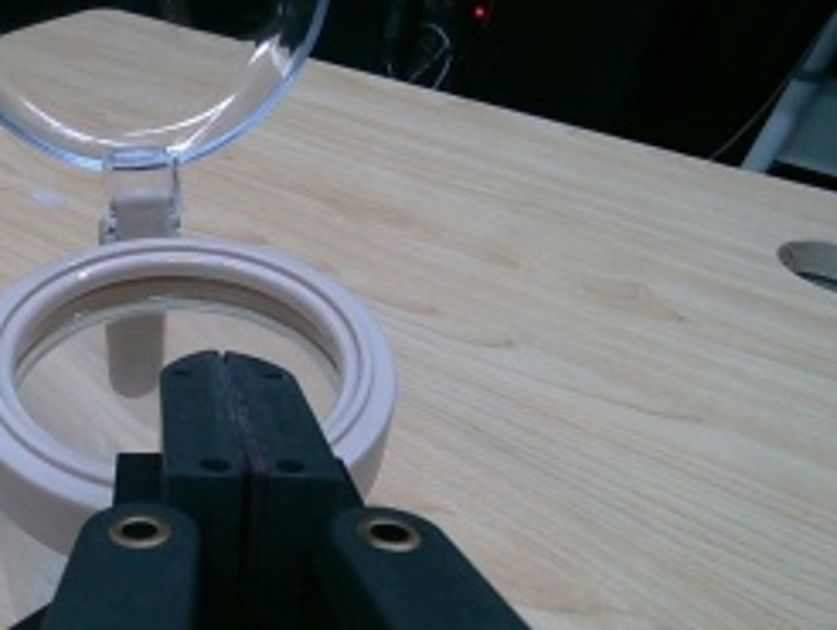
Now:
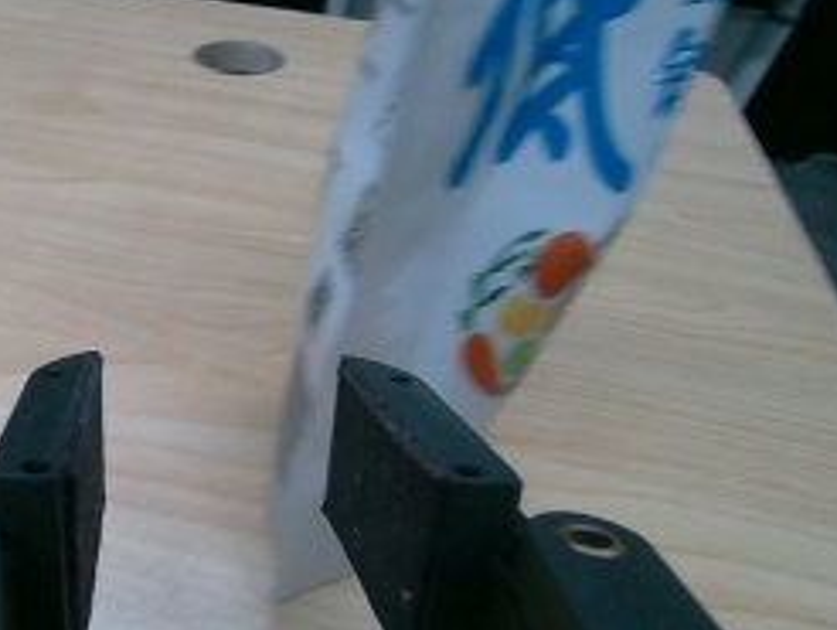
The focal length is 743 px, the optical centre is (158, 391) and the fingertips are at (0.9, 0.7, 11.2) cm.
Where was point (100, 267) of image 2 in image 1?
[749, 561]
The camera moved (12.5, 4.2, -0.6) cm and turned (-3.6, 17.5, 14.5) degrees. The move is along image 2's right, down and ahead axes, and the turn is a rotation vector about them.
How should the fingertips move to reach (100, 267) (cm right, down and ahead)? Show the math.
Same point in image 1: (749, 561)
Lens distortion: small
Without the rotation = (749, 561) rotated by (3.6, -17.5, -14.5) degrees = (456, 388)
Shift in x = 456 - 100 = 356 px
Pixels from centre = 456 - 158 = 298 px
Depth = (focal length * move right - pixels from centre * move ahead) / shift = (743 * 12.5 - 298 * (-0.6)) / 356 = (9287.5 - (-178.8)) / 356 = 9466.3 / 356 = 26.6 cm
Right of the camera = (x - centre x) * depth / focal length = (100 - 158) * 26.6 / 743 = -2.1 cm
Down from the camera = (y - centre y) * depth / focal length = (267 - 391) * 26.6 / 743 = -4.4 cm
Offset = (right, down, depth) - fingertips = (-2.1, -4.4, 26.6) - (0.9, 0.7, 11.2) = (-3.0, -5.1, 15.4) cm
Is that point where the fingertips would close? no
